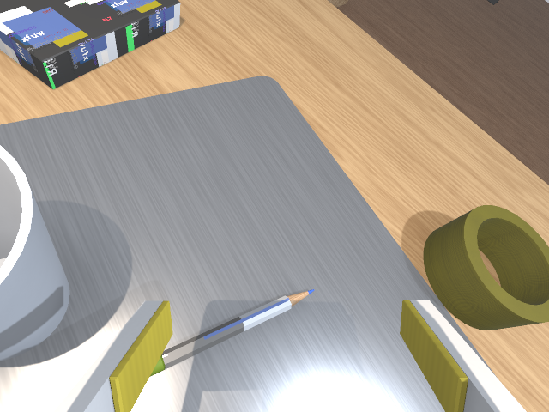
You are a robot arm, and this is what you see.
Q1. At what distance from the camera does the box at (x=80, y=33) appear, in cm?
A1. around 25.9cm

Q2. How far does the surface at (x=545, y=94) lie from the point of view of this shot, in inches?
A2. around 80.6in

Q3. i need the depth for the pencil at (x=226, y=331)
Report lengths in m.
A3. around 0.202m

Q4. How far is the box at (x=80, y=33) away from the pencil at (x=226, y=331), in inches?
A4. around 10.5in

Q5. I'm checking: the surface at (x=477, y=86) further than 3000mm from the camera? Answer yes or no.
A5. no

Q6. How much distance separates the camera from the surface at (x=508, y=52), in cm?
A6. around 219.5cm

